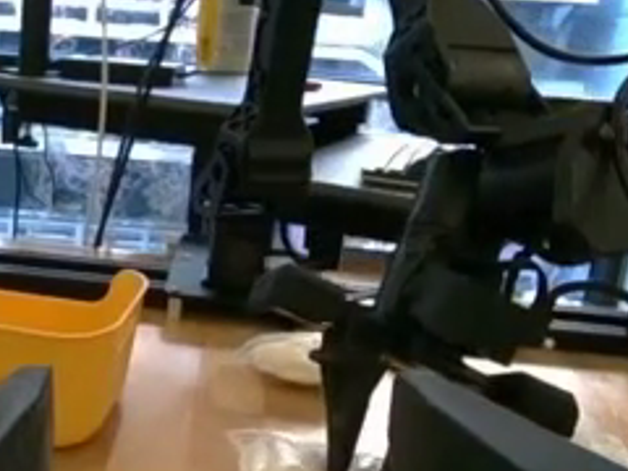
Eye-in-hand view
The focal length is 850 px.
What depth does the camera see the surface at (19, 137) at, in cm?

128.8

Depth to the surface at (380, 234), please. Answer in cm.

103.2

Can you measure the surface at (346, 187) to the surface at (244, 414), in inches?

20.2

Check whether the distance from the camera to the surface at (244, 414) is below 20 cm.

No

